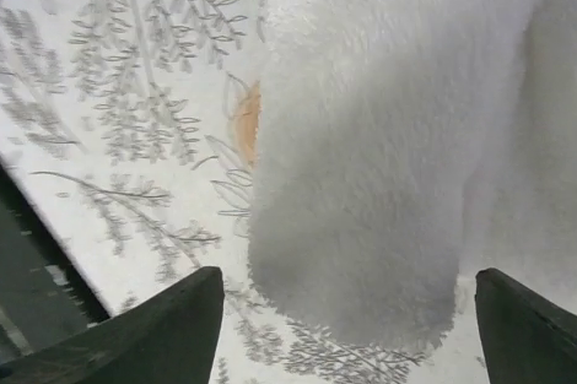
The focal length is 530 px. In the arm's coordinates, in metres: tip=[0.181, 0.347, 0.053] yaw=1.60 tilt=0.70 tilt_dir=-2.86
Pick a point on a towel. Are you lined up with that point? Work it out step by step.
Towel: pixel (565, 86)
Going straight down, the gripper lands at: (348, 278)
Gap right in the picture: about 0.061 m
Gap up in the picture: about 0.054 m
Picture right, in the arm's axes = (cos(yaw), sin(yaw)) = (cos(1.60), sin(1.60)) = (-0.029, 1.000)
Picture up, in the arm's axes = (-sin(yaw), cos(yaw)) = (-1.000, -0.029)
Move = gap right * picture right + gap up * picture up = 0.061 * (-0.029, 1.000) + 0.054 * (-1.000, -0.029) = (-0.056, 0.059) m
Target = tip + move = (0.181, 0.347) + (-0.056, 0.059) = (0.125, 0.406) m
Distance to move = sqrt((-0.056)^2 + 0.059^2) = 0.081 m
Lined up (within 0.02 m)? 0.081 >= 0.02, so no
